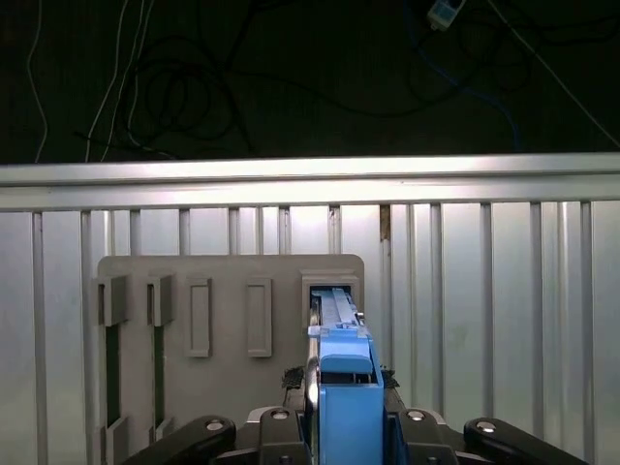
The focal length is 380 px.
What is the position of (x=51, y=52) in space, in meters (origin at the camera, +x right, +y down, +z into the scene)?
(-0.801, -0.573, 1.176)

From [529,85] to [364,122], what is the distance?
0.492 metres

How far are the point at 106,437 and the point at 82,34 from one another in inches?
51.28

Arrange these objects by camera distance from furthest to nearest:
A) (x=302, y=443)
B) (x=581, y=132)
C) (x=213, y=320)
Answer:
(x=581, y=132) > (x=213, y=320) > (x=302, y=443)

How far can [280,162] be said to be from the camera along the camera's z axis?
30.2 centimetres

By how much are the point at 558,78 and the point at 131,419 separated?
132.9 centimetres

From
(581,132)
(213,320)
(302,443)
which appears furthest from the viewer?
(581,132)

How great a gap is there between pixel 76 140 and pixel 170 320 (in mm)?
1139

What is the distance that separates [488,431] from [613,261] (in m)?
0.280

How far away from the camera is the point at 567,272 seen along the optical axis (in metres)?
0.302

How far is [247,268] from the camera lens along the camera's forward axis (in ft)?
0.966

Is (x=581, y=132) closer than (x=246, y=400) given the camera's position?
No

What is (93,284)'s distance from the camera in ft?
0.895

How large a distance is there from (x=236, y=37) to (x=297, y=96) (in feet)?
0.837

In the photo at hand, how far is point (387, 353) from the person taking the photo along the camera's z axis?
0.983 feet

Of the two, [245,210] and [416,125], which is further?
[416,125]

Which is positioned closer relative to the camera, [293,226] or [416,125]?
[293,226]

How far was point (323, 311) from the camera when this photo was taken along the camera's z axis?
193mm

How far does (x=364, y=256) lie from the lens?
0.304 meters

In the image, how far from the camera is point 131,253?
0.304m

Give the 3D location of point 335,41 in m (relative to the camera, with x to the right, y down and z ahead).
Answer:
(0.076, -0.574, 1.116)

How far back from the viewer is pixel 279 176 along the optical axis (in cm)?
30.3

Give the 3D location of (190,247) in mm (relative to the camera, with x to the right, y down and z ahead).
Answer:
(-95, 8, 303)
